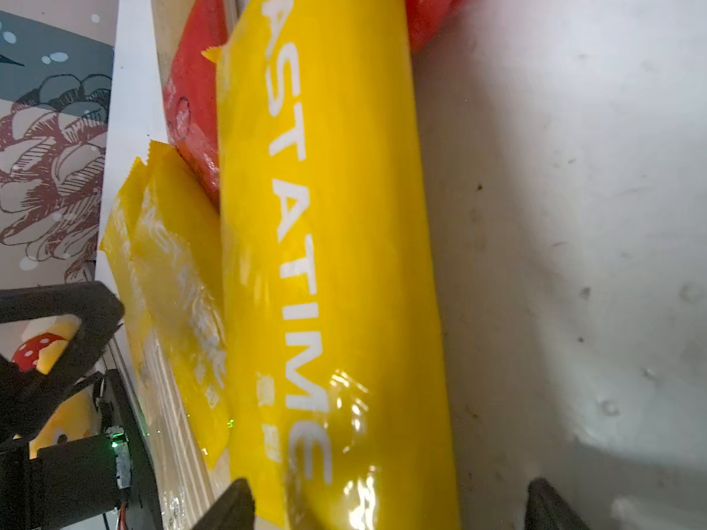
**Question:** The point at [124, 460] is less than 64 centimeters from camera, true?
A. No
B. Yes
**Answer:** B

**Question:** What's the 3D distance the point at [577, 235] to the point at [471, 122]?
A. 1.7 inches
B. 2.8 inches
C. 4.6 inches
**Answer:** A

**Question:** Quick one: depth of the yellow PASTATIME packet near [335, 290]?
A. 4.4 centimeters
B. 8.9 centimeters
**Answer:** B

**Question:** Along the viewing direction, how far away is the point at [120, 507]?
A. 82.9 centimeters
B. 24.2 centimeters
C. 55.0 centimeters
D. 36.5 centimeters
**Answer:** D

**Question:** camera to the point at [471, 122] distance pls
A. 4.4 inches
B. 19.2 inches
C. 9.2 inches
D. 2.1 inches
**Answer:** A

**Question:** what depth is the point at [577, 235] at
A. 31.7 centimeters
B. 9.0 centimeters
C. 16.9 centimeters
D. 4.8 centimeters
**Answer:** B

